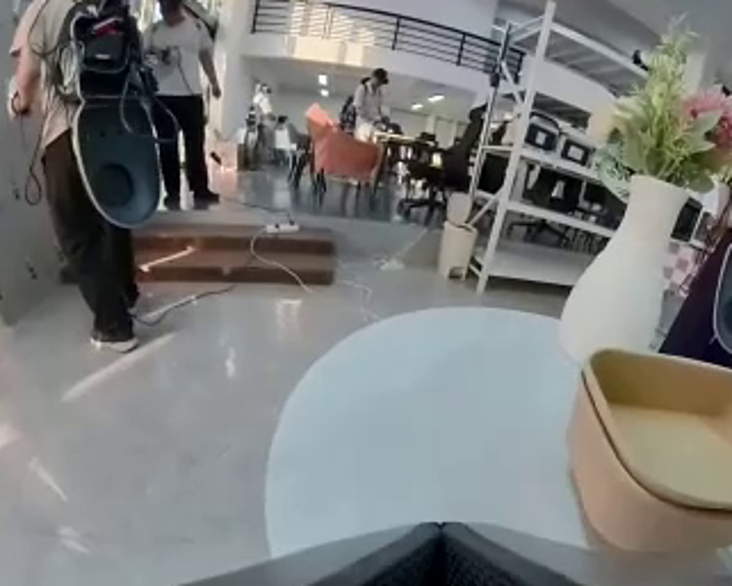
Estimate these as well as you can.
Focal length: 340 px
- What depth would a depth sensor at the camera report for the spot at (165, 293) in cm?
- 191 centimeters.
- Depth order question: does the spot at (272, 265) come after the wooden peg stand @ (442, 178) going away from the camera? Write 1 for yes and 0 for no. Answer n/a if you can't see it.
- n/a
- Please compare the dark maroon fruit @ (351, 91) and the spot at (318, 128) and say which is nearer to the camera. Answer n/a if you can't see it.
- n/a
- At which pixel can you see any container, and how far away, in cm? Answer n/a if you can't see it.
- (696, 454), 15 centimeters
